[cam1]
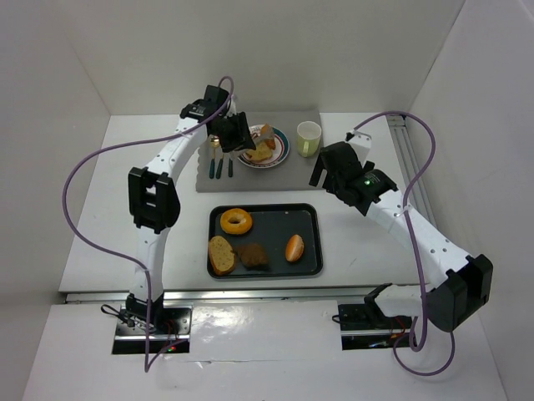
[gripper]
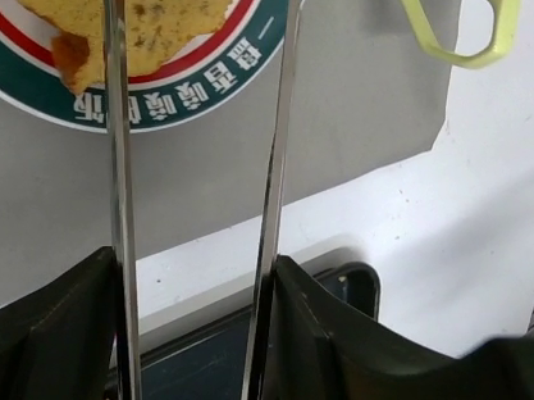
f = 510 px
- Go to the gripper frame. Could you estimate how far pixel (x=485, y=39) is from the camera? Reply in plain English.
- The distance between the lens and pixel (x=485, y=39) is 16.3 inches.
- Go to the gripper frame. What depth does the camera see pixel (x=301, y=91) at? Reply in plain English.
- Measured from the camera, pixel (x=301, y=91) is 12.2 inches away.
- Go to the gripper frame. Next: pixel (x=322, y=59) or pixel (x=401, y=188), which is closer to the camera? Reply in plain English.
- Of pixel (x=322, y=59) and pixel (x=401, y=188), the one in front from the camera's view is pixel (x=322, y=59).
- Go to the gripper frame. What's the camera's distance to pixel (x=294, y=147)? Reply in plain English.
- The z-distance from the camera to pixel (x=294, y=147) is 12.6 inches.
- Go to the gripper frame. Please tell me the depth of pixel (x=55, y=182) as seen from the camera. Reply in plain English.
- The distance from the camera to pixel (x=55, y=182) is 9.3 inches.
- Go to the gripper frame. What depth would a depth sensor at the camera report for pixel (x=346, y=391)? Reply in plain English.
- The range from the camera to pixel (x=346, y=391) is 2.5 inches.
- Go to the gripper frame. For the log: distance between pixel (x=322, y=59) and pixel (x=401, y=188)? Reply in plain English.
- The vector from pixel (x=322, y=59) to pixel (x=401, y=188) has a length of 6.0 inches.
